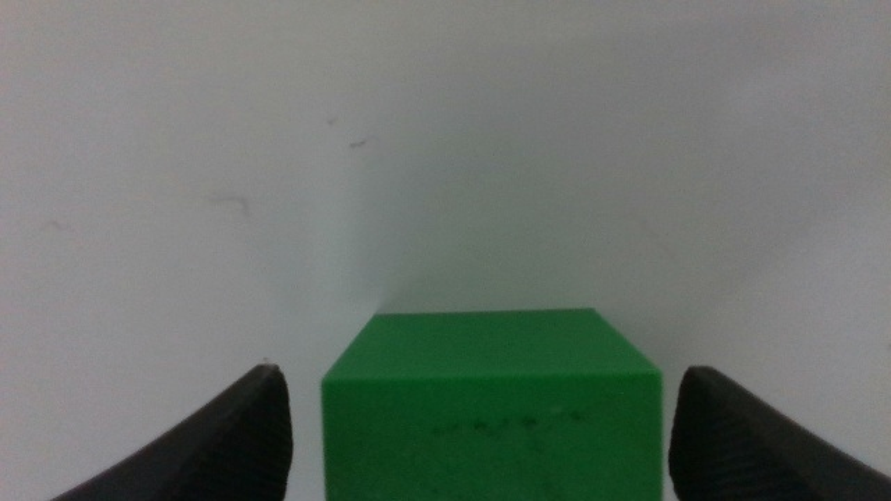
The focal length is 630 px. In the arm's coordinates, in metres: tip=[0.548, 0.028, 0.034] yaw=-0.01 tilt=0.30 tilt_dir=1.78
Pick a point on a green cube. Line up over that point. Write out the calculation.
Green cube: at (490, 405)
Spot straight below the gripper: (480, 417)
Error right in the picture: about 0.002 m
Error up in the picture: about 0.008 m
Picture right, in the arm's axes = (cos(yaw), sin(yaw)) = (cos(-0.01), sin(-0.01)) = (1.000, -0.010)
Picture up, in the arm's axes = (-sin(yaw), cos(yaw)) = (0.010, 1.000)
Move = error right * picture right + error up * picture up = 0.002 * (1.000, -0.010) + 0.008 * (0.010, 1.000) = (0.002, 0.008) m
Target = tip + move = (0.548, 0.028) + (0.002, 0.008) = (0.550, 0.036) m
Distance to move = sqrt(0.002^2 + 0.008^2) = 0.008 m
Lined up already (within 0.02 m)? 0.008 < 0.02, so yes
